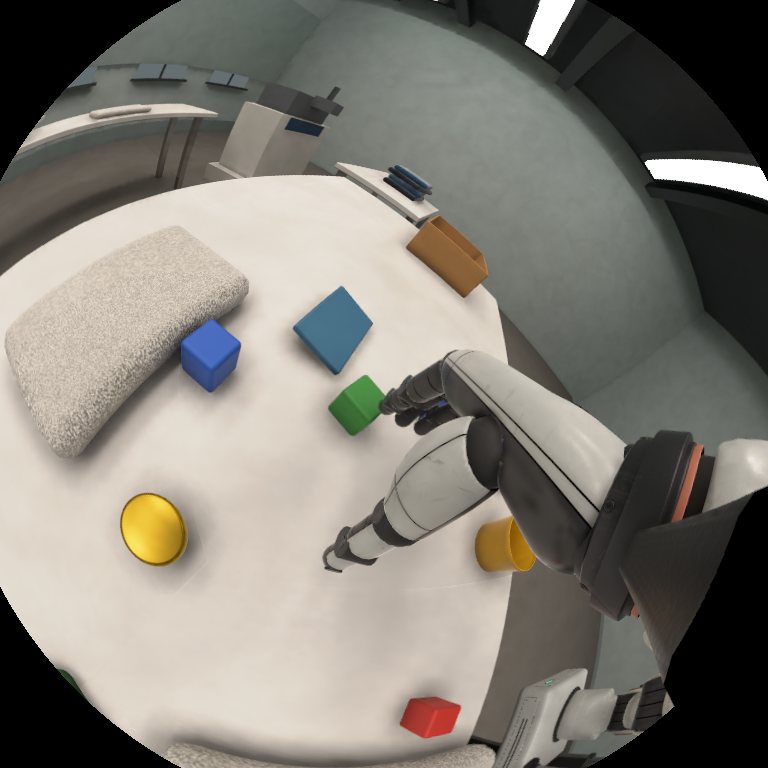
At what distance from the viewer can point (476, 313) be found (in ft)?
2.905

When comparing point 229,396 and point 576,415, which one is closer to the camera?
point 576,415

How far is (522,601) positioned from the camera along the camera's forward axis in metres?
1.337

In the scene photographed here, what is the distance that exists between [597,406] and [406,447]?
6958mm

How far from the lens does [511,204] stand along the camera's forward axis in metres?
3.477

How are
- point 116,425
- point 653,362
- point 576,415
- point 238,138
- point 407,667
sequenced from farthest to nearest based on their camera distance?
1. point 653,362
2. point 238,138
3. point 407,667
4. point 116,425
5. point 576,415

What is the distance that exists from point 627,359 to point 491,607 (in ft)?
23.040

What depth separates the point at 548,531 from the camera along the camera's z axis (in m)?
0.061

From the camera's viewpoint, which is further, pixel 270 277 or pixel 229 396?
pixel 270 277

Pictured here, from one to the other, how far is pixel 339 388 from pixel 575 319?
5.892 metres

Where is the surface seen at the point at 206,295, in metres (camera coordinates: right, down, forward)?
(-0.204, -0.101, 0.240)

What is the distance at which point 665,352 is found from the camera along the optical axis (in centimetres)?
355.0

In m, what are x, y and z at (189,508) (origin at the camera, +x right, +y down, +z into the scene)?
(-0.178, 0.114, 0.174)

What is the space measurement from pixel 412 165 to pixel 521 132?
2109mm

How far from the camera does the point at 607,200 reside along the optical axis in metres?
2.631

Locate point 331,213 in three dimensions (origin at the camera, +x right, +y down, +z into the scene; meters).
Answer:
(-0.157, -0.511, 0.660)

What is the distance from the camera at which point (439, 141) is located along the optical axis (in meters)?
3.079

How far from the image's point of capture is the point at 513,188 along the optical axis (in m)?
3.268

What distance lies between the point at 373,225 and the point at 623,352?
6647 millimetres

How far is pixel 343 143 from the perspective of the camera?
3.443 m

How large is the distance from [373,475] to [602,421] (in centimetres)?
671.5

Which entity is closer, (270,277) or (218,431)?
(218,431)

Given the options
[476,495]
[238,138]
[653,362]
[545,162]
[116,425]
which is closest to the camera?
[476,495]
